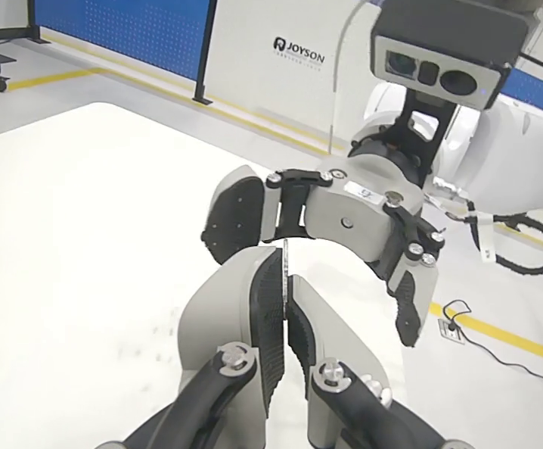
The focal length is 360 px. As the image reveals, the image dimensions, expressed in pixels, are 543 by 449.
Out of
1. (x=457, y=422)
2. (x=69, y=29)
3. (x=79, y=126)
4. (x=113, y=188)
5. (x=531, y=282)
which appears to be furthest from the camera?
(x=69, y=29)

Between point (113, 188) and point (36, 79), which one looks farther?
point (36, 79)

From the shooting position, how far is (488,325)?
178.9cm

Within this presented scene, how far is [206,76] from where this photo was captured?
3.25 meters

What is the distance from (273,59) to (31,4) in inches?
81.65

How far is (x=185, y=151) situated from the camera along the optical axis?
2.191 ft

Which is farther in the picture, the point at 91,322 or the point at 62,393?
the point at 91,322

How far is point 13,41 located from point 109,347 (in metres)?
3.82

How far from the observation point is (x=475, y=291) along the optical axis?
202.9cm

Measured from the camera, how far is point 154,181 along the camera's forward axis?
547 millimetres

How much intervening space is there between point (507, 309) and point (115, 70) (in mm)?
3500

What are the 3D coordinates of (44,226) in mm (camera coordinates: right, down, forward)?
(-240, 2, 393)

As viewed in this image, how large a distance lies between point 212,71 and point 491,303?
2751mm

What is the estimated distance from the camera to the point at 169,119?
108.56 inches

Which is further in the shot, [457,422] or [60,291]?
[457,422]

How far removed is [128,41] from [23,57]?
79.8cm

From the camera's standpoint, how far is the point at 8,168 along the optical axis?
1.506 ft

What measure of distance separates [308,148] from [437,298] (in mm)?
1799

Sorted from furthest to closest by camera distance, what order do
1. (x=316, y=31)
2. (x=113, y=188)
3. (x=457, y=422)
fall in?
1. (x=316, y=31)
2. (x=457, y=422)
3. (x=113, y=188)

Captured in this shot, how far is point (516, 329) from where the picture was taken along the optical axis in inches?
72.11

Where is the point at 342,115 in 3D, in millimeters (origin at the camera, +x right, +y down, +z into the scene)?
(605, -919, 3206)

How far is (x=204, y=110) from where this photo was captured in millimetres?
3157

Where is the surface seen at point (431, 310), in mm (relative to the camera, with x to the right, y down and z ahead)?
(815, 427, 1747)
